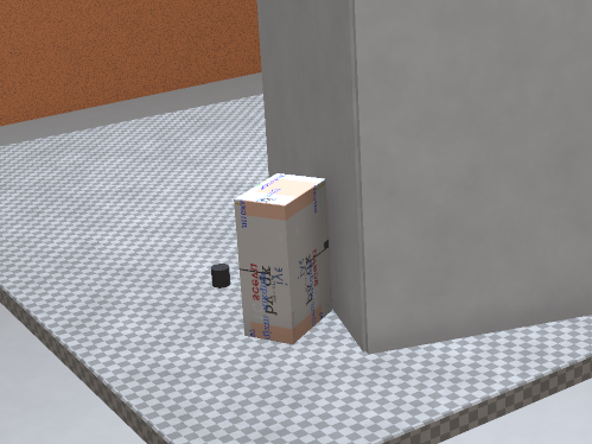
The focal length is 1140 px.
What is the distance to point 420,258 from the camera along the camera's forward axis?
4.000 ft

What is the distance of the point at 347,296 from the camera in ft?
4.207

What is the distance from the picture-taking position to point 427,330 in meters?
1.251

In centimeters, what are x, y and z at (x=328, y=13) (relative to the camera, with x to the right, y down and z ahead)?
(3.4, -21.9, 119.6)

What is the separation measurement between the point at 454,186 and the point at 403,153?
0.071 m

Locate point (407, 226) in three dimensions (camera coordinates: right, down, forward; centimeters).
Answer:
(11.8, 0.4, 120.3)

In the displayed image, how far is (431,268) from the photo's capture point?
1.227 metres

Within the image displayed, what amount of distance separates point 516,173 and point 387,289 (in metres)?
0.186

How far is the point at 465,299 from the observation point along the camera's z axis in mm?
1250

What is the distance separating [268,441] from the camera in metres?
1.088

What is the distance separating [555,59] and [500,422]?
1361 mm

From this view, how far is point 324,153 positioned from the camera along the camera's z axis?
50.87 inches

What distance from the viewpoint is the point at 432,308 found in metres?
1.243

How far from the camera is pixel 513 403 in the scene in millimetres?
1161

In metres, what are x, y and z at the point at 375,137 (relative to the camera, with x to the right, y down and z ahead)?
(0.081, -0.087, 1.161)
